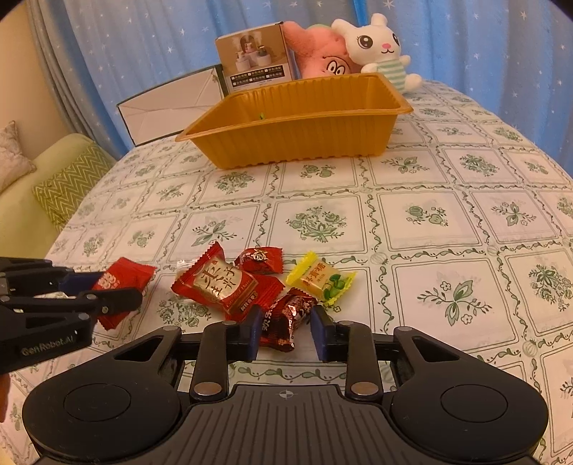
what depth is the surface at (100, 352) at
Close to 18.3 cm.
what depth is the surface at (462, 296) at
Close to 15.5 cm.
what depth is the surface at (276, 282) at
Close to 18.8 cm.
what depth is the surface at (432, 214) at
Close to 21.3 cm.
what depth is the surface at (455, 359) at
Close to 6.4 cm.
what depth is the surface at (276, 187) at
Close to 29.1 cm.
